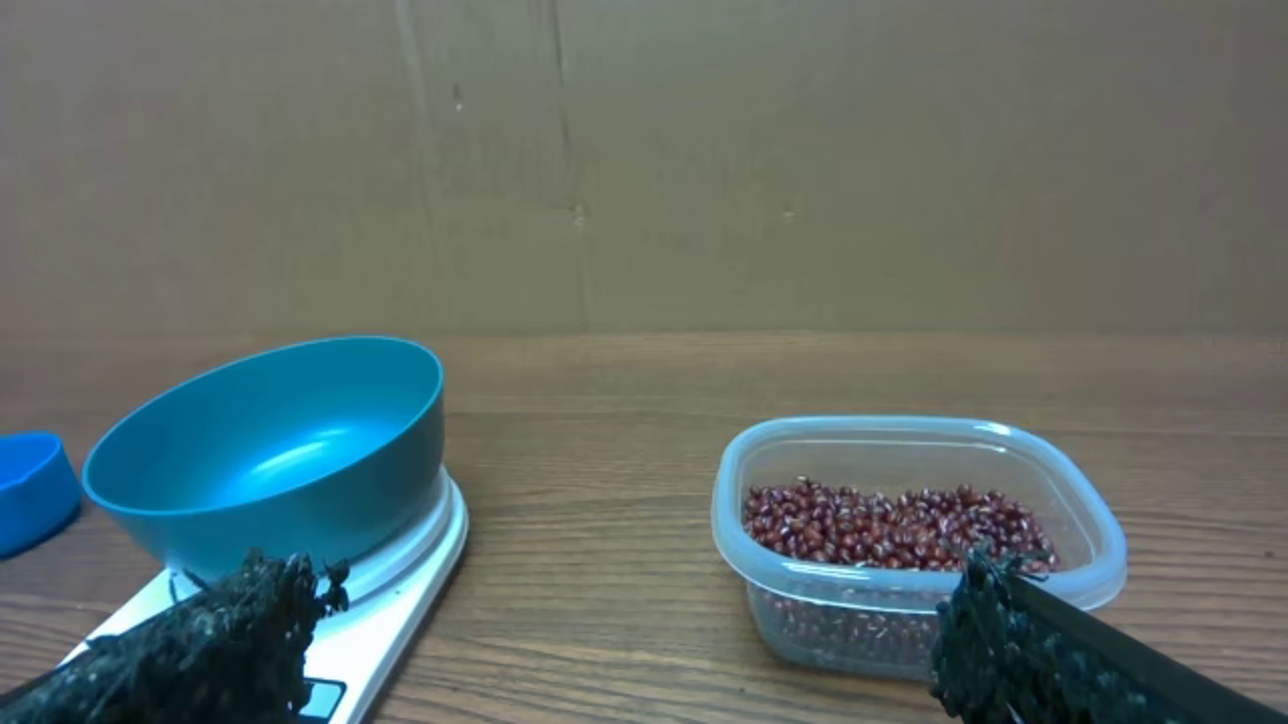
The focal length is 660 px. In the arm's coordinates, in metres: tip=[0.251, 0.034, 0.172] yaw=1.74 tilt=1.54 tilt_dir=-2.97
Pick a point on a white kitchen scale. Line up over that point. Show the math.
White kitchen scale: at (395, 584)
Where the gripper would land: below the image
Offset right in the image ≈ -0.134 m
Offset up in the image ≈ 0.171 m
Image right, in the arm's axes = (cos(yaw), sin(yaw)) = (cos(1.74), sin(1.74)) = (-0.168, 0.986)
Image up, in the arm's axes = (-sin(yaw), cos(yaw)) = (-0.986, -0.168)
Move = offset right × image right + offset up × image up = -0.134 × (-0.168, 0.986) + 0.171 × (-0.986, -0.168) = (-0.146, -0.161) m
New position = tip + move = (0.251, 0.034) + (-0.146, -0.161) = (0.105, -0.127) m
Length of the move = √((-0.146)² + (-0.161)²) = 0.217 m
Lined up before the move (within 0.02 m)? 0.217 ≥ 0.02, so no
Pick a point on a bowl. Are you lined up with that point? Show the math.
Bowl: at (278, 459)
Where the gripper would land: below the image
Offset right in the image ≈ -0.230 m
Offset up in the image ≈ 0.255 m
Image right, in the arm's axes = (cos(yaw), sin(yaw)) = (cos(1.74), sin(1.74)) = (-0.168, 0.986)
Image up, in the arm's axes = (-sin(yaw), cos(yaw)) = (-0.986, -0.168)
Move = offset right × image right + offset up × image up = -0.230 × (-0.168, 0.986) + 0.255 × (-0.986, -0.168) = (-0.213, -0.270) m
New position = tip + move = (0.251, 0.034) + (-0.213, -0.270) = (0.038, -0.236) m
Length of the move = √((-0.213)² + (-0.270)²) = 0.344 m
Lined up (within 0.02 m)? 0.344 ≥ 0.02, so no
